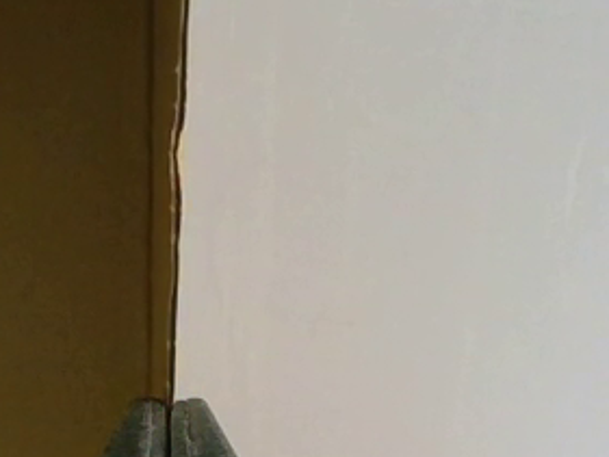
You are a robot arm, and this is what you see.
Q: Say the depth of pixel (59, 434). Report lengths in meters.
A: 0.185 meters
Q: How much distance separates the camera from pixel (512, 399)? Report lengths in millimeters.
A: 605 millimeters
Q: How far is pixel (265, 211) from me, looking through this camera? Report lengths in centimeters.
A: 57.4 centimeters
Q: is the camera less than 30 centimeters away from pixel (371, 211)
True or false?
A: False
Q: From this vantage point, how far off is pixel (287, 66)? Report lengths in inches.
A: 21.8 inches
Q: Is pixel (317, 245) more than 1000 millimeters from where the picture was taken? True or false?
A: False
